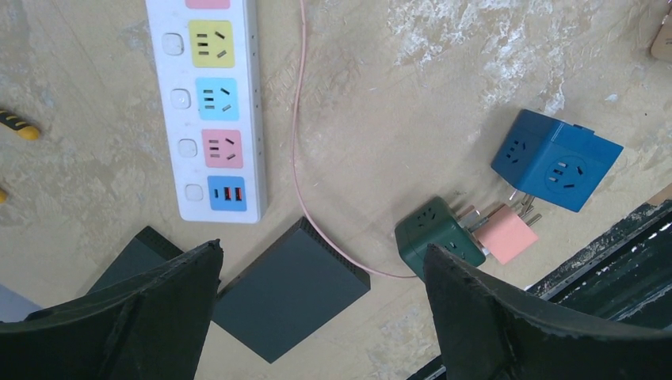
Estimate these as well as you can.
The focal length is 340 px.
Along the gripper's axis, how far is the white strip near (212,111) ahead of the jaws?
It's 0.159 meters.
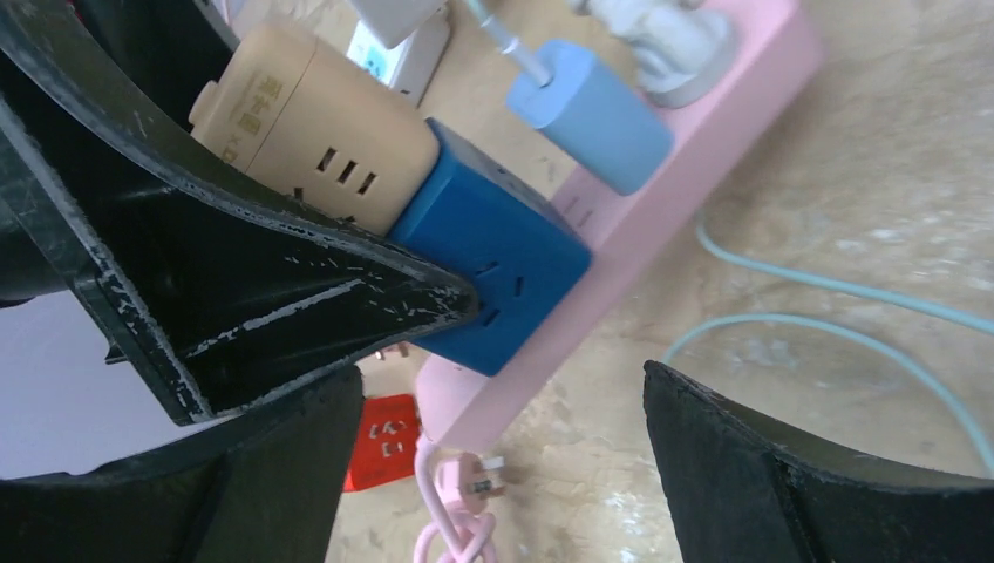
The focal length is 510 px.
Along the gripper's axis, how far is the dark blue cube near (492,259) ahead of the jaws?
It's 0.029 meters.
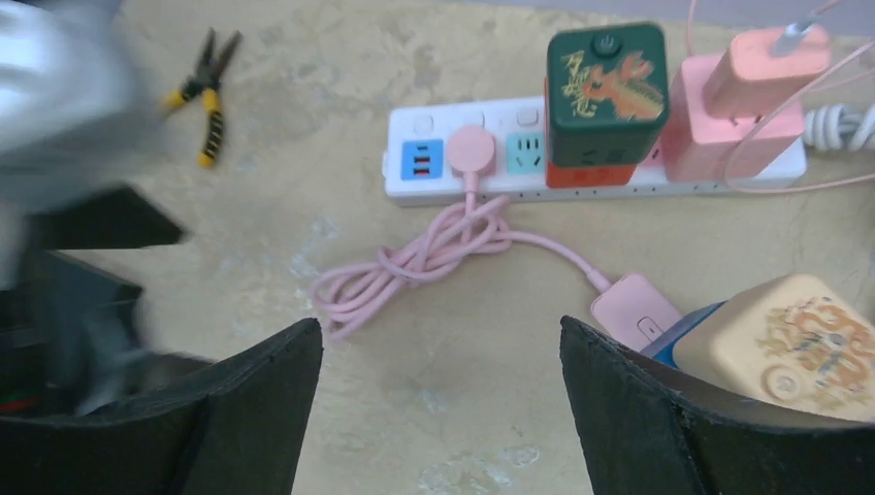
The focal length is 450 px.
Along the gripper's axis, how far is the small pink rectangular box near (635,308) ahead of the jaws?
It's 0.097 meters.
